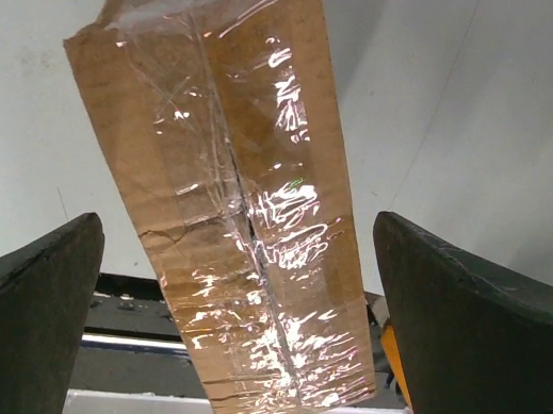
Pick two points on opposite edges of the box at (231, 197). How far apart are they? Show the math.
Physical span ~ 7.5 cm
Opposite edges: (135, 227), (345, 163)
Apparent span = sqrt((345 - 135)**2 + (227 - 163)**2) = 220 px
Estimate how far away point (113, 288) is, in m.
0.39
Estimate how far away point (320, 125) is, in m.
0.15
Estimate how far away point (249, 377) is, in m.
0.20
